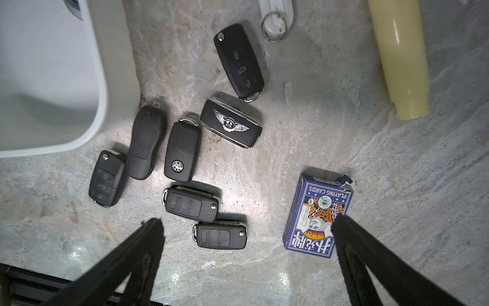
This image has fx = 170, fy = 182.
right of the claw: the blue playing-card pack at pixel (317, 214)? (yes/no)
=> yes
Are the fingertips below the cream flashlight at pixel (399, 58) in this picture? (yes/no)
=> yes
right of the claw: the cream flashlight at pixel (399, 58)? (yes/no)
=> yes
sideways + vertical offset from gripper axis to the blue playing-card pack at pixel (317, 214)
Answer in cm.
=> right by 8.3, down by 6.6
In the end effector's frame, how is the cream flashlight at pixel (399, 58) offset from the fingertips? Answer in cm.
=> right by 15.1, up by 8.9, forward by 13.1
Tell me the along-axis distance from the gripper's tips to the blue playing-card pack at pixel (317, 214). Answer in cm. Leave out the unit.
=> 9.0
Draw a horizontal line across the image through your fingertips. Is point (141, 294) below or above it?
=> below
